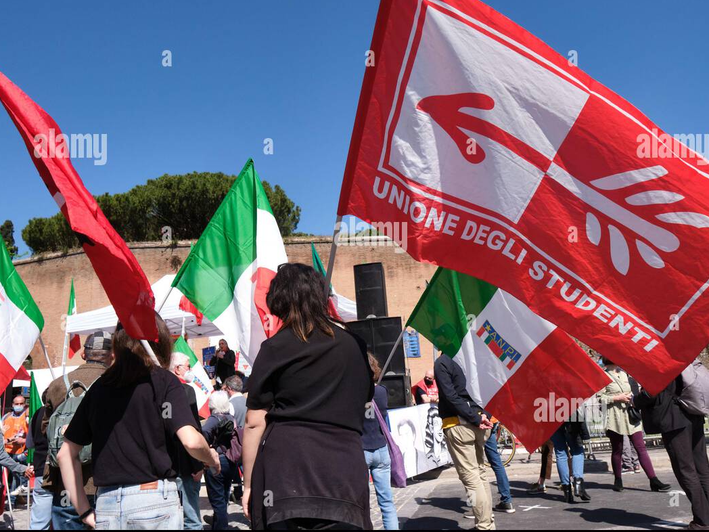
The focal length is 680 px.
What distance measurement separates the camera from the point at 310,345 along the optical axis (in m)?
2.57

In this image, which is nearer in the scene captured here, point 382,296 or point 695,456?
point 695,456

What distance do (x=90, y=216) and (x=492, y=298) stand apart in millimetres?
3281

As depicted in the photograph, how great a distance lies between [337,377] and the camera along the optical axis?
256cm

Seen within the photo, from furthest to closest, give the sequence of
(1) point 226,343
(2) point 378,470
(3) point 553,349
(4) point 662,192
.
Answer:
(1) point 226,343
(2) point 378,470
(3) point 553,349
(4) point 662,192

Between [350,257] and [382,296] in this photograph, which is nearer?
[382,296]

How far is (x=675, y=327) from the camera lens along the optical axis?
127 inches

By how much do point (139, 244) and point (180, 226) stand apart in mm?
8397

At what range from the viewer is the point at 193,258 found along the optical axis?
7486 mm

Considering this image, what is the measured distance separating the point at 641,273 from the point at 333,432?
178cm

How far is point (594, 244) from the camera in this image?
11.2ft

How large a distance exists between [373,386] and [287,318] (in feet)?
1.48

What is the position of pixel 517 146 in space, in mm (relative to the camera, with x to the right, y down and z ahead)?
(865, -635, 3600)

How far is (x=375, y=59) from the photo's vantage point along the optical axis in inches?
146

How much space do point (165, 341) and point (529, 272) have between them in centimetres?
190

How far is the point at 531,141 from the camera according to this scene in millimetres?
3573

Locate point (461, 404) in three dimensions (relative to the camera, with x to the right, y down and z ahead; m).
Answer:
(0.97, 1.26, 6.17)

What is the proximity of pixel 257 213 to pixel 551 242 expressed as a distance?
14.7 ft

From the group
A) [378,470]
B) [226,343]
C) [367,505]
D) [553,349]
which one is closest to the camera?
[367,505]

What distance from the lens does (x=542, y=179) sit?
3.55 m

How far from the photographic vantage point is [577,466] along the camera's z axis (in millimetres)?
7848

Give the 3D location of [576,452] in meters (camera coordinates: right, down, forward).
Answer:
(2.56, 2.15, 7.80)

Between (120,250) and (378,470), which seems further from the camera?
(378,470)
